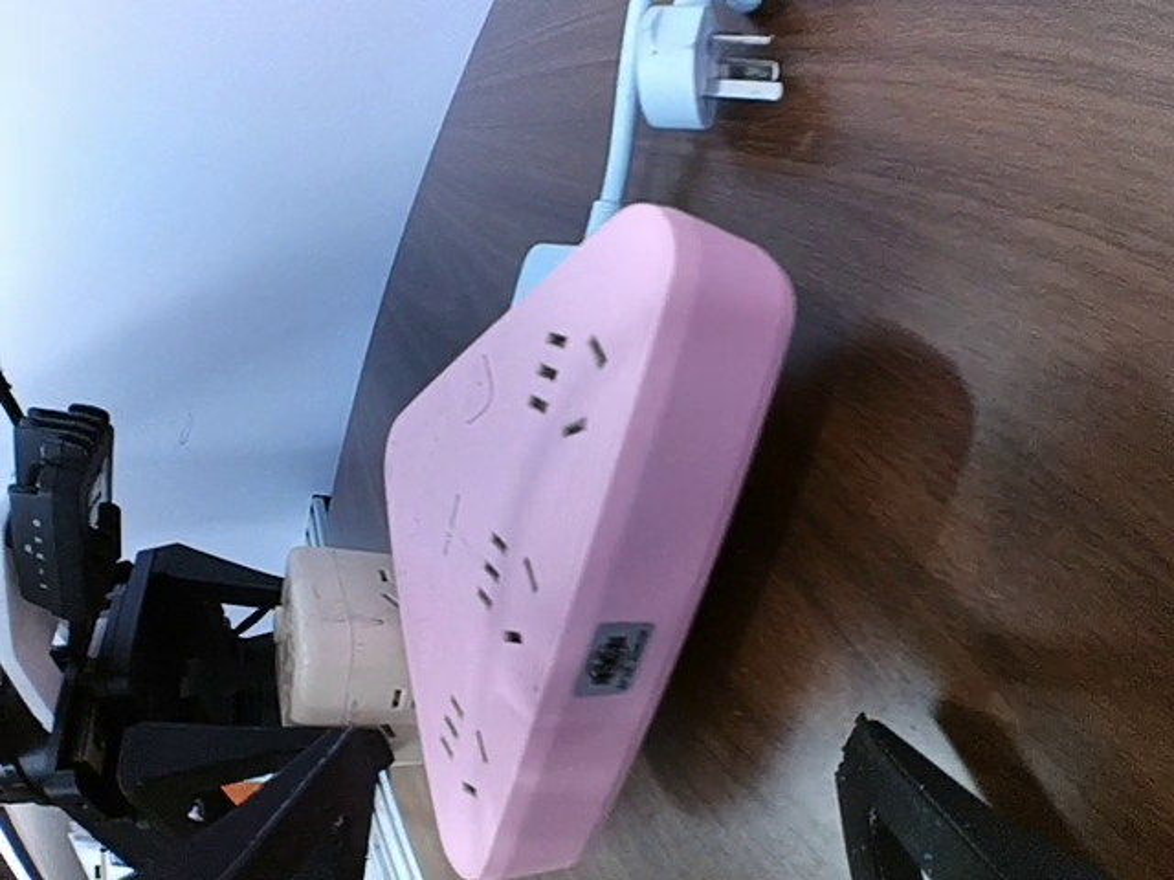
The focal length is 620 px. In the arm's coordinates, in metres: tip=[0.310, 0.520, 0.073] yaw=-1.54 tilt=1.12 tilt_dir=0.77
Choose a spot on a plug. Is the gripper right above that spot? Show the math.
Plug: at (690, 65)
Where the gripper would land: (803, 725)
Gap right in the image ≈ 0.014 m, after correcting for the viewing angle (in raw pixels, the point is left of the landing spot)
Gap up in the image ≈ 0.160 m
Image right, in the arm's axes = (cos(yaw), sin(yaw)) = (cos(-1.54), sin(-1.54)) = (0.031, -1.000)
Image up, in the arm's axes = (-sin(yaw), cos(yaw)) = (1.000, 0.031)
Move = gap right · image right + gap up · image up = 0.014 · (0.031, -1.000) + 0.160 · (1.000, 0.031) = (0.160, -0.009) m
New position = tip + move = (0.310, 0.520) + (0.160, -0.009) = (0.470, 0.511) m
Distance to move = √(0.160² + (-0.009)²) = 0.160 m
Lined up (within 0.02 m)? 0.160 ≥ 0.02, so no
